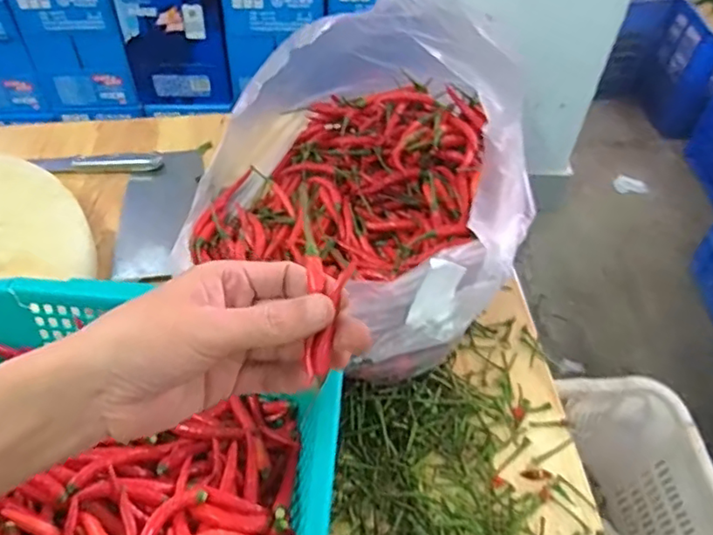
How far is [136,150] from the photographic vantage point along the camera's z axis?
712 mm

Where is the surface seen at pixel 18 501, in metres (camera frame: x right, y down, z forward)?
(-0.210, 0.146, 0.356)

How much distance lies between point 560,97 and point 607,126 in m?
0.647

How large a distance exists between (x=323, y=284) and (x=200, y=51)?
1204 mm

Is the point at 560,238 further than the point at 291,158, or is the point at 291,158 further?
the point at 560,238

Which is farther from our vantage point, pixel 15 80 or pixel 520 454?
pixel 15 80

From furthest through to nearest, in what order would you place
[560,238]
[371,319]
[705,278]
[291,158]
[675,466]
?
1. [560,238]
2. [705,278]
3. [675,466]
4. [291,158]
5. [371,319]

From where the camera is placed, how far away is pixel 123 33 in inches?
50.97

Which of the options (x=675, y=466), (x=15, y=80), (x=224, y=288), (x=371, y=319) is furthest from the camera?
(x=15, y=80)

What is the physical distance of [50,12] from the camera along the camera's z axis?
1.251 metres

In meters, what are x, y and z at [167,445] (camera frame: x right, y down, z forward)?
(-0.136, 0.128, 0.418)

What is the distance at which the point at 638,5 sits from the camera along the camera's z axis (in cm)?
195.9

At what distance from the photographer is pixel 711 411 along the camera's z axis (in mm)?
1355

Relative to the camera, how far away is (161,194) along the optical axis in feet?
2.188

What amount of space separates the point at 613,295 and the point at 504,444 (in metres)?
1.318

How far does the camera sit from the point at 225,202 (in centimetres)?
62.5

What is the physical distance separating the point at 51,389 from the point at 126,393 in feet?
0.110

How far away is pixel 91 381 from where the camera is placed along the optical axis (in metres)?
0.270

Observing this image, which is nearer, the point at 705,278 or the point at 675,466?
the point at 675,466

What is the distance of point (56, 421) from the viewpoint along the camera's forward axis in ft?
0.892

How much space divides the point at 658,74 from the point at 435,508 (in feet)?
6.451

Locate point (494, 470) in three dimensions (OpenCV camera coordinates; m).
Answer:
(0.107, 0.159, 0.470)

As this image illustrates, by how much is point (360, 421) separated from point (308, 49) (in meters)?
0.321
